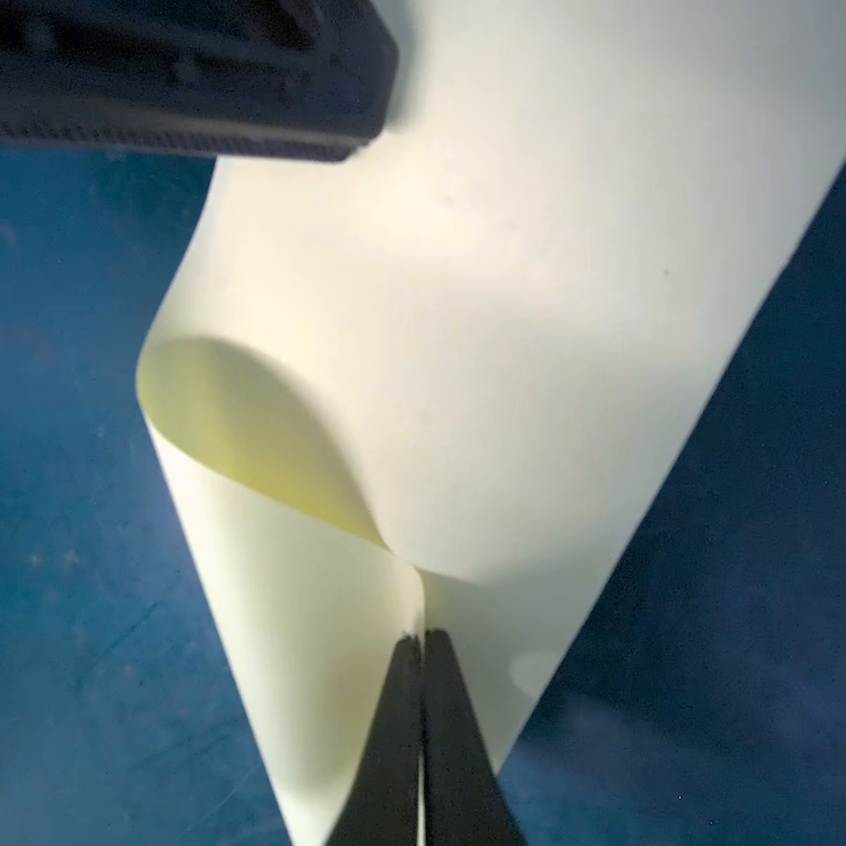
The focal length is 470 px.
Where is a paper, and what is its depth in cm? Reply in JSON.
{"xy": [450, 327], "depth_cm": 8.2}
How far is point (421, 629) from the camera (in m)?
0.094
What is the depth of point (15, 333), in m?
0.118
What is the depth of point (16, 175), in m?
0.111
